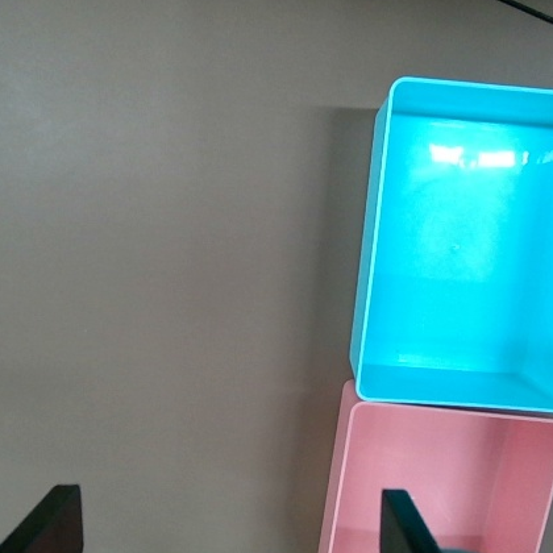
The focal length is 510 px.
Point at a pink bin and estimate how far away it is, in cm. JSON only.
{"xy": [478, 473], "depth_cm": 66.3}
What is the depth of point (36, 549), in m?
0.120
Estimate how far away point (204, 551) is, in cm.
68.4
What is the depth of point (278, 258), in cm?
60.4
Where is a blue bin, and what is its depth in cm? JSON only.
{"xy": [495, 181], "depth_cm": 59.1}
